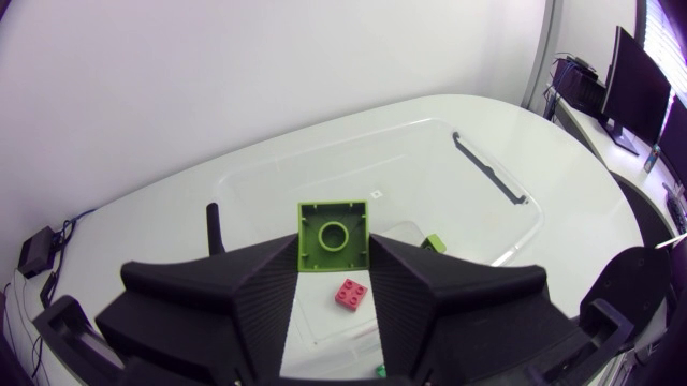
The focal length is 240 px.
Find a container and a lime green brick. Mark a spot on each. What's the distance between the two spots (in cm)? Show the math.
Container: pixel (488, 171), depth ≈ 23.3 cm
Lime green brick: pixel (334, 233), depth ≈ 10.9 cm
Difference across the image ≈ 17.6 cm
Depth difference = 23.3 - 10.9 = 12.4 cm
Total distance = √(difference across the image² + depth difference²) = √(17.6² + 12.4²) = 21.5 cm
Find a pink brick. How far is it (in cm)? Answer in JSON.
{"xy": [351, 294], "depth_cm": 28.1}
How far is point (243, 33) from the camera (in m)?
0.396
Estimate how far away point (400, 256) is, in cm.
6.6
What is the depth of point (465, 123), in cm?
59.3
